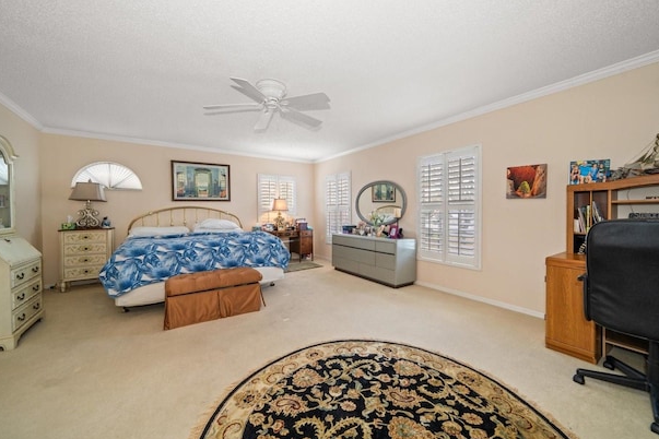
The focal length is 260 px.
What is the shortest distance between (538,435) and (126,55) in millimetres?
4154

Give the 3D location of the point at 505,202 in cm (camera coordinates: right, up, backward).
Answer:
(230, 23, -348)

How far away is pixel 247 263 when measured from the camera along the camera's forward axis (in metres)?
3.99

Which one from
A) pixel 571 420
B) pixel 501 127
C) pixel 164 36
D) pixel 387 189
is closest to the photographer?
pixel 571 420

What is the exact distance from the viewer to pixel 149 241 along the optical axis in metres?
3.69

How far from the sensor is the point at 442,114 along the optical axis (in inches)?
152

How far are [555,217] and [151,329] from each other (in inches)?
187

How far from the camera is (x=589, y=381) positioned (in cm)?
205

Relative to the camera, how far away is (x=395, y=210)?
16.1 ft

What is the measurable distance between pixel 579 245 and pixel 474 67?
2080 millimetres

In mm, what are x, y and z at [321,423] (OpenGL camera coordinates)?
(-48, -1253, -1650)

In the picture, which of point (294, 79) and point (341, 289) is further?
point (341, 289)

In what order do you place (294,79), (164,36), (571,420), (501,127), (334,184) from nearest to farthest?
(571,420), (164,36), (294,79), (501,127), (334,184)

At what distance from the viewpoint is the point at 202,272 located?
11.6 feet

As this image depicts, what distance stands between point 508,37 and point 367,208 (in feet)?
12.2

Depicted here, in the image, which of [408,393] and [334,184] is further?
[334,184]

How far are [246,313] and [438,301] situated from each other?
103 inches

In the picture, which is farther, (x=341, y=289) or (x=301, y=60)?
(x=341, y=289)

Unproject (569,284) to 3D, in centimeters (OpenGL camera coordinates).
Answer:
(211, -57, -236)

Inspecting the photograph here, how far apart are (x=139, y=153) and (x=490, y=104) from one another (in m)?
6.06

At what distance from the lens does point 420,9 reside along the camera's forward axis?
1.82 meters

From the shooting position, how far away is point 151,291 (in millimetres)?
3304

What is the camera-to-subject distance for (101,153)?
15.6ft
